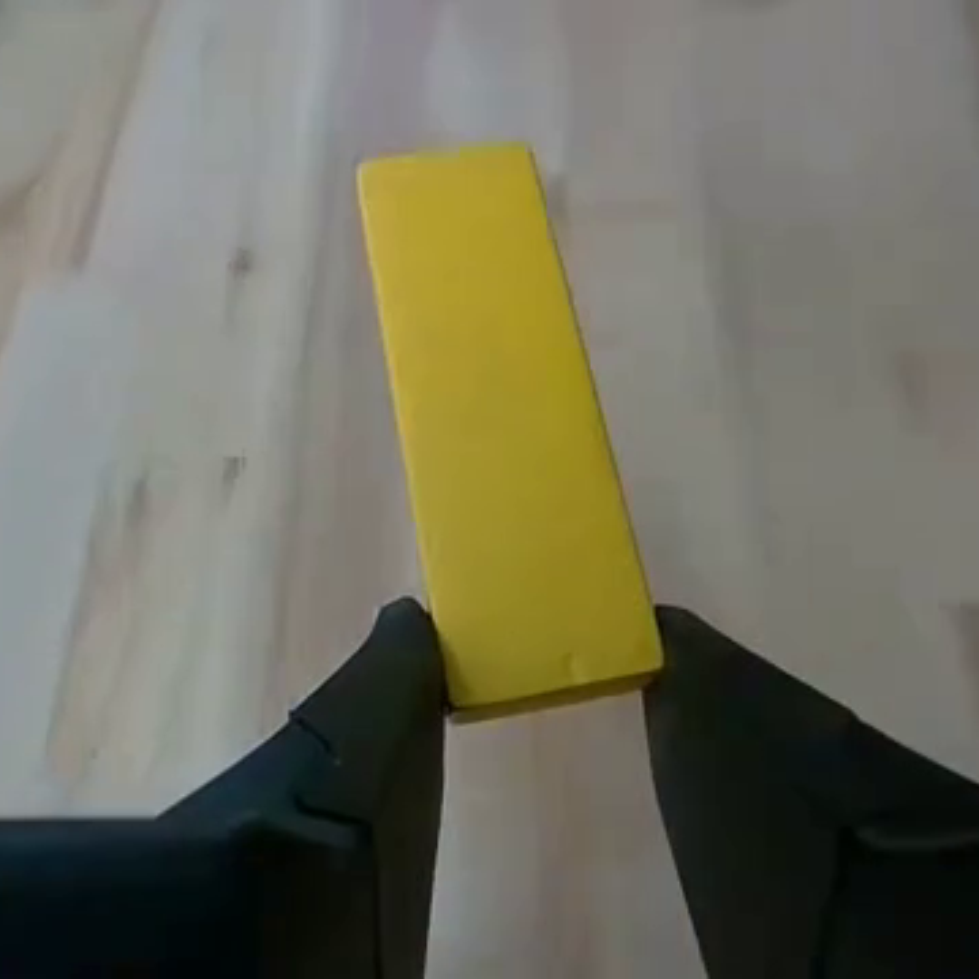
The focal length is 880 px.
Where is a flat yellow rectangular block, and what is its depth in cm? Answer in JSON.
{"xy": [501, 431], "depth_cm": 10.6}
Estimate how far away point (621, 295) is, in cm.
25.7
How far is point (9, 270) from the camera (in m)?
0.284
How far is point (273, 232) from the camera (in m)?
0.280
